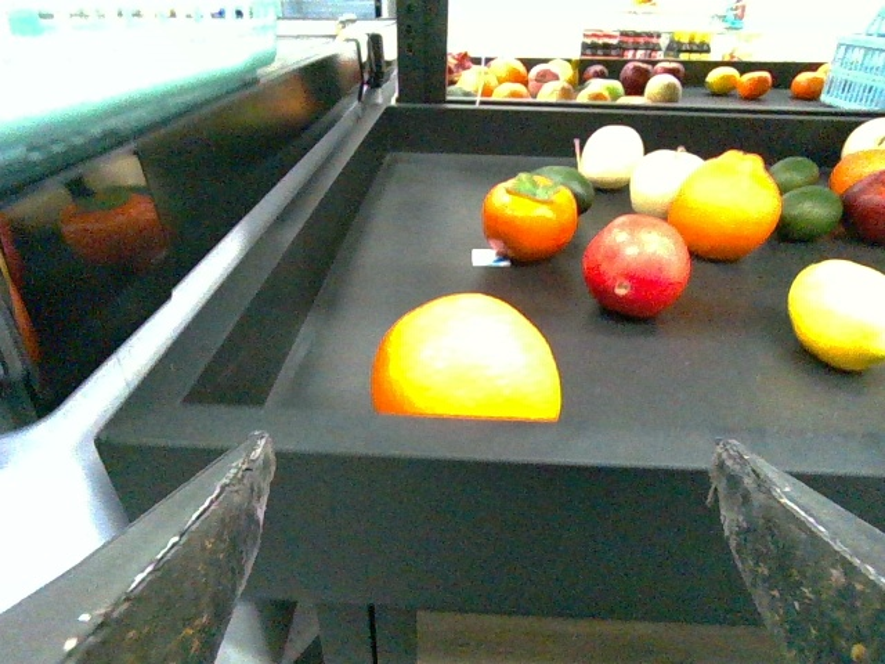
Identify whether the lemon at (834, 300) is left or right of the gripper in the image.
right

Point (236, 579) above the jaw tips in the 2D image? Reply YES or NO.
NO

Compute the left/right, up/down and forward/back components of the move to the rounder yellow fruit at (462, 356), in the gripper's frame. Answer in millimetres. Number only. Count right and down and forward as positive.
[1, 60, 131]

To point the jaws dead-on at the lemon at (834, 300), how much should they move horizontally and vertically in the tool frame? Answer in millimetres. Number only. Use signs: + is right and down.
[252, 90]

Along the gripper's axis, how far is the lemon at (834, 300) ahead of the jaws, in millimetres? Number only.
247

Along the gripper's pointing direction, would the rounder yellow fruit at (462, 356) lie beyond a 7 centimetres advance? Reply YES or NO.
YES

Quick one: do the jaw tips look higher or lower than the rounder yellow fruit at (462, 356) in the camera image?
lower

